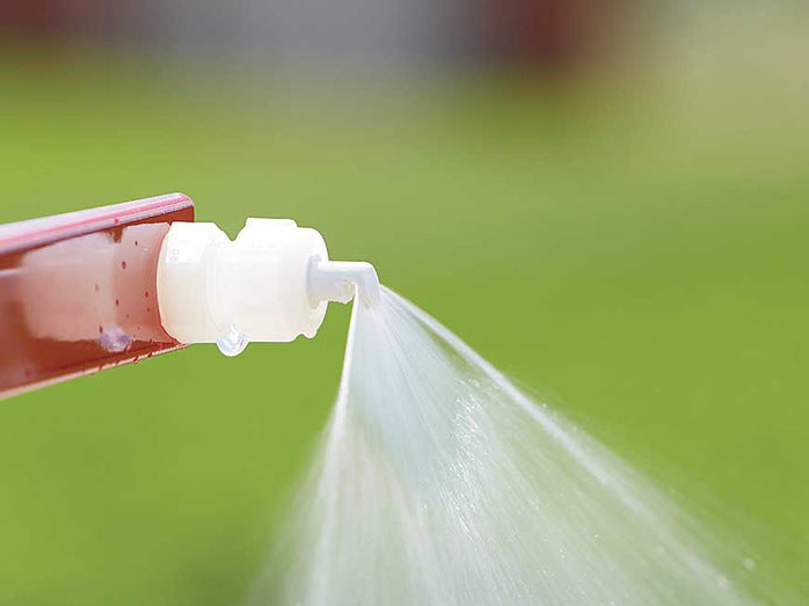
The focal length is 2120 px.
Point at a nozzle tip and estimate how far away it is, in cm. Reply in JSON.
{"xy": [343, 282], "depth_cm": 43.7}
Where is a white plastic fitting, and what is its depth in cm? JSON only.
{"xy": [253, 282], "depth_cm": 43.2}
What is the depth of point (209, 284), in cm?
43.7
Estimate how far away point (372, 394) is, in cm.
46.7
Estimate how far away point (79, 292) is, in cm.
41.4
